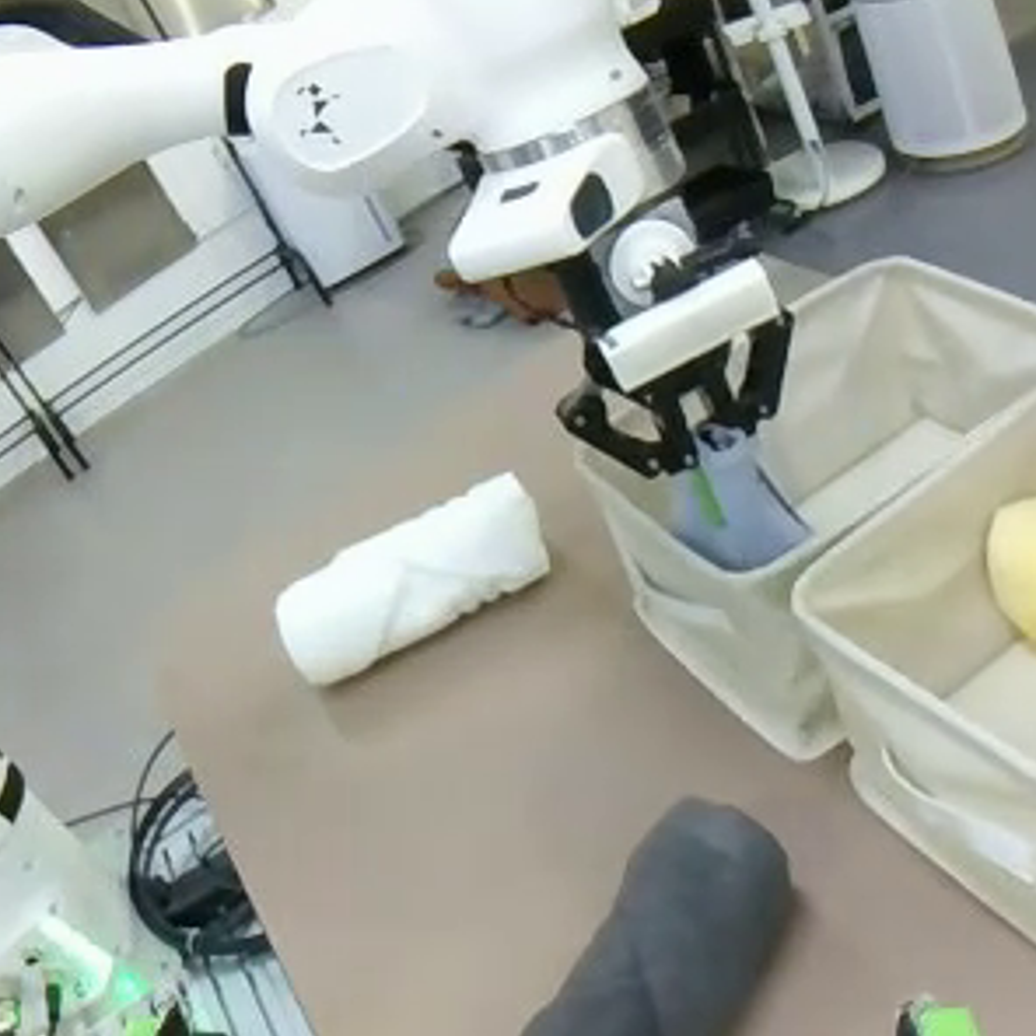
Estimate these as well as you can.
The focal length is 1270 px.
**Question:** The white towel @ <418, 575> from the dark grey towel @ <642, 999>, distance?
**Answer:** ~17.4 inches

**Question:** Tell me how wide the white towel @ <418, 575> is.
**Answer:** ~3.4 inches

**Question:** What is the length of the white towel @ <418, 575> at its widest or tallest, whichever is longer?
**Answer:** ~8.3 inches

